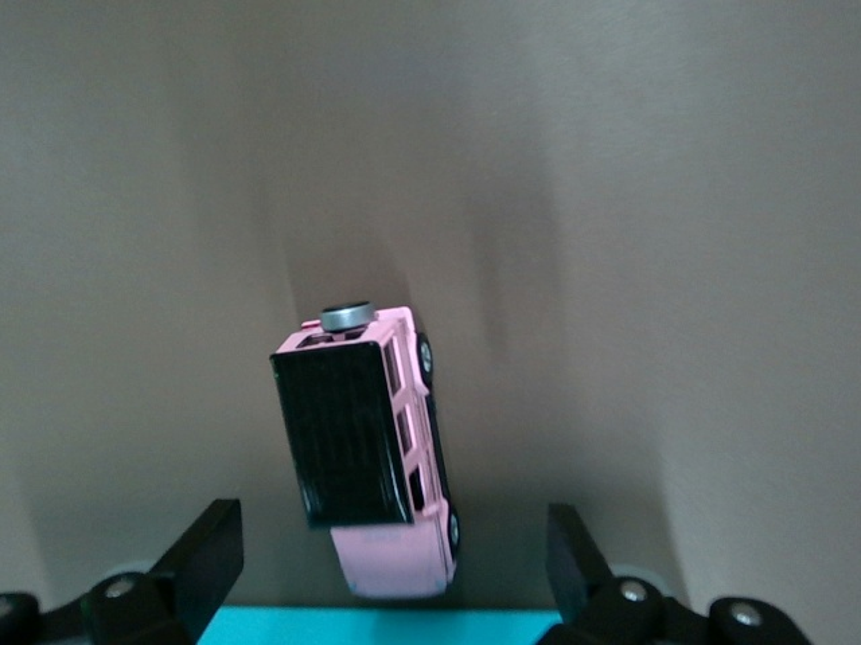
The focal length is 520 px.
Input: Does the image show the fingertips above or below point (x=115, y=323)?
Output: The fingertips appear below point (x=115, y=323) in the image.
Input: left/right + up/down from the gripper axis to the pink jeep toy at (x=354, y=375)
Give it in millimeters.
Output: Move 15 millimeters left and 41 millimeters up.
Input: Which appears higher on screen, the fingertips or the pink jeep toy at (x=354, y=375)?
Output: The pink jeep toy at (x=354, y=375) is higher in the picture.
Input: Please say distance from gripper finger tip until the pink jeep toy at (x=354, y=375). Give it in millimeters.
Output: 47 millimeters from the fingertips.
